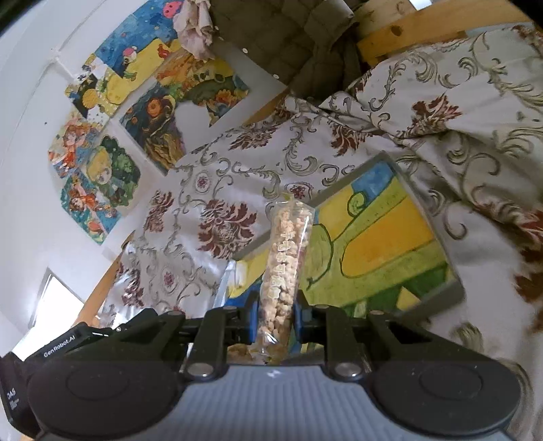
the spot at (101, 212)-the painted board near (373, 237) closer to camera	the painted board near (373, 237)
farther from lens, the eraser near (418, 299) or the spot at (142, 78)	not in this picture
